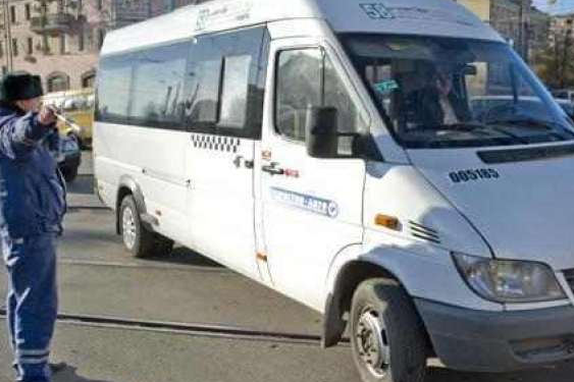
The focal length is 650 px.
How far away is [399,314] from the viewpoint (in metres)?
3.77

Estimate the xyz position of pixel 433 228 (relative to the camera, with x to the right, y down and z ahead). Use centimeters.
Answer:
(81, 21, 353)

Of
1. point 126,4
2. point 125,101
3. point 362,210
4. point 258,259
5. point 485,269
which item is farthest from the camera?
point 126,4

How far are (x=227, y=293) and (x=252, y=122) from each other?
2.05 m

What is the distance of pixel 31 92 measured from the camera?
415cm

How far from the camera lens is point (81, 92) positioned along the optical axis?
29356 mm

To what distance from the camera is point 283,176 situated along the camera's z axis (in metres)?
4.73

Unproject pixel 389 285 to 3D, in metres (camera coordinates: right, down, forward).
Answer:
(0.62, 0.57, 3.90)

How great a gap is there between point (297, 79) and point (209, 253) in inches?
85.0

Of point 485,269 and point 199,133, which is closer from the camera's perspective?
point 485,269

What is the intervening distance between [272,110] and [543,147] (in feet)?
6.43

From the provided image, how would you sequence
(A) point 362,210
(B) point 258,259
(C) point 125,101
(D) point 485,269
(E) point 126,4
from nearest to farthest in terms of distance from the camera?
(D) point 485,269 < (A) point 362,210 < (B) point 258,259 < (C) point 125,101 < (E) point 126,4

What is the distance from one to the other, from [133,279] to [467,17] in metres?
4.32

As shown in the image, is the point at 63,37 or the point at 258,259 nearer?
the point at 258,259

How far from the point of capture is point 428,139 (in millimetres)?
4005

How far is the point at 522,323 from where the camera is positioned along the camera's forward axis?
3341 mm

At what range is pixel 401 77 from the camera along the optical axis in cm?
426

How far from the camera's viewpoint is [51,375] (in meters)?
4.63

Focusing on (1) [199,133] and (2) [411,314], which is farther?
(1) [199,133]

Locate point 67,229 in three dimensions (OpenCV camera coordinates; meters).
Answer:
(-3.24, 0.57, 9.88)

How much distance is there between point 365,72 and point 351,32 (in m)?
0.38

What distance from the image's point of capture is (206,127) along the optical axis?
5.95 metres

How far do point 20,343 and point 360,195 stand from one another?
238 centimetres
